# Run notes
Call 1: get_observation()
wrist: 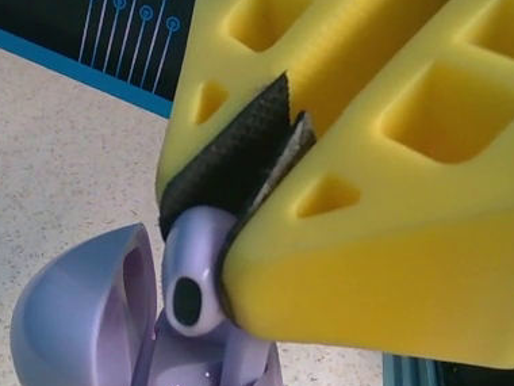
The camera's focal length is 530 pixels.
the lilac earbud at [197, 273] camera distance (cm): 5.7
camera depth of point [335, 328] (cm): 6.3
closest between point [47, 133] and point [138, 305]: point [138, 305]
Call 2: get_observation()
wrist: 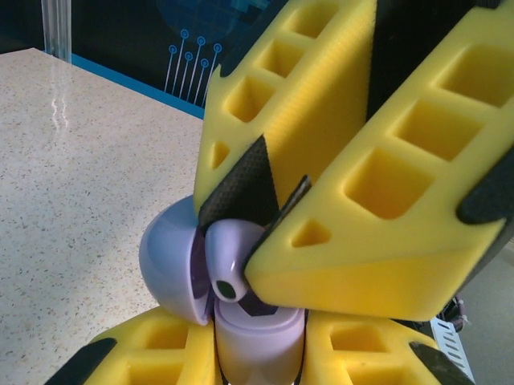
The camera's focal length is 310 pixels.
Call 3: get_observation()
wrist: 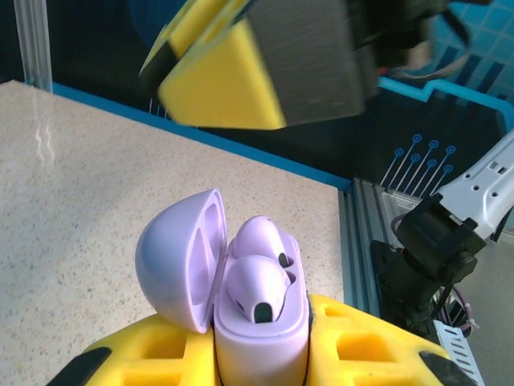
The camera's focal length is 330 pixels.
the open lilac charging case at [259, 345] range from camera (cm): 6.1
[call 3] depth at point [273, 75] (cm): 10.2
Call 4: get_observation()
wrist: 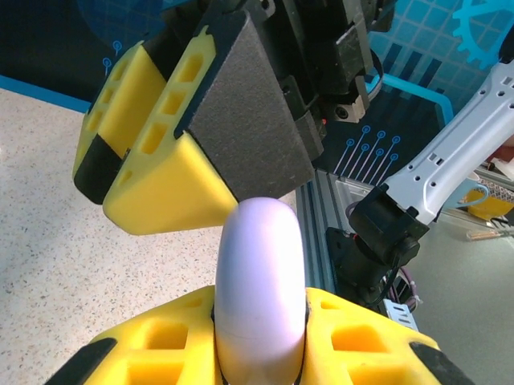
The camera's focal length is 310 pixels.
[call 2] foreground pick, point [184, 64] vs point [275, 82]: point [275, 82]
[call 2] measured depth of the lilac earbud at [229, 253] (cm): 5.7
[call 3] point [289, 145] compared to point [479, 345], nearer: point [479, 345]
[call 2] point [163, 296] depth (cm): 6.2
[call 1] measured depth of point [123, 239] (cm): 7.7
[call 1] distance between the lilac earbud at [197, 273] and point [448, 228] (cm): 2.6
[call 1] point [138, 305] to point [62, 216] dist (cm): 38.8
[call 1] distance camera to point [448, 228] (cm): 5.0
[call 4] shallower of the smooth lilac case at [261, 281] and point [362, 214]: smooth lilac case at [261, 281]
